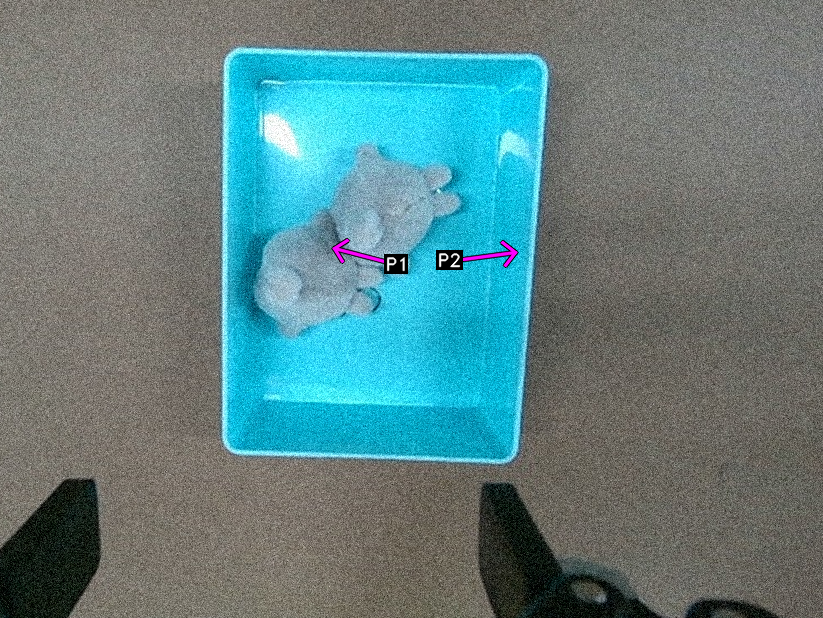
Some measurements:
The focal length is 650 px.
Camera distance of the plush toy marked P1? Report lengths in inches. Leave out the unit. 21.7
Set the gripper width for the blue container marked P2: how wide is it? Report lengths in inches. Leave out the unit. 9.7
